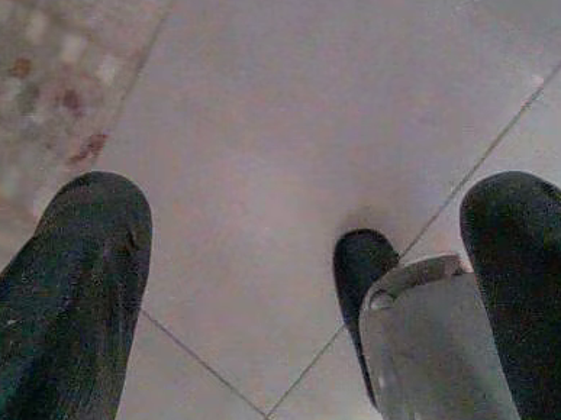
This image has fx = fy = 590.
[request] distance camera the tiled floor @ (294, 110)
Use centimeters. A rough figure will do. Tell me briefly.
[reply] In camera coordinates, the tiled floor @ (294, 110) has a depth of 61 centimeters.
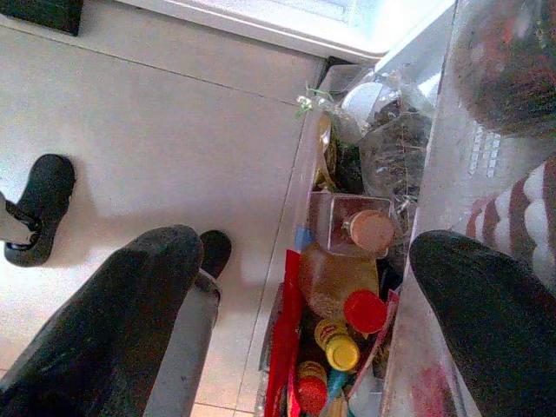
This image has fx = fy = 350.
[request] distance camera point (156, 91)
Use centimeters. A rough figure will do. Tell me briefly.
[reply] In camera coordinates, point (156, 91) has a depth of 62 centimeters.
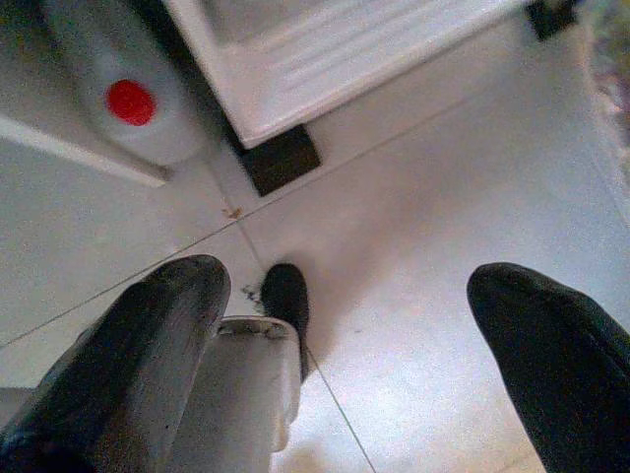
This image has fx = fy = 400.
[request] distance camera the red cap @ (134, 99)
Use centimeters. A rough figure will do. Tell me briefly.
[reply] In camera coordinates, the red cap @ (134, 99) has a depth of 38 centimeters.
